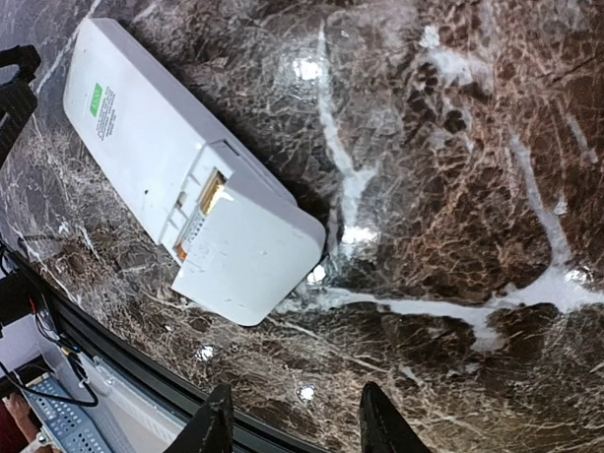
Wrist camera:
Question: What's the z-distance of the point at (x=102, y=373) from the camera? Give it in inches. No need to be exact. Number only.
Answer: 11

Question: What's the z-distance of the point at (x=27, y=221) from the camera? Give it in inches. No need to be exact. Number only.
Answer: 11

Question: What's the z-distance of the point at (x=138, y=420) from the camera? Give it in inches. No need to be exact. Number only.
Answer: 11

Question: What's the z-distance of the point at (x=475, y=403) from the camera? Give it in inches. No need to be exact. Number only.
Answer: 4

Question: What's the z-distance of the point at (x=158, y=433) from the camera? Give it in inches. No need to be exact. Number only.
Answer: 10

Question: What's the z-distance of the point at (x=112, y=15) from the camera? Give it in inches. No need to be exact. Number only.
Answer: 5

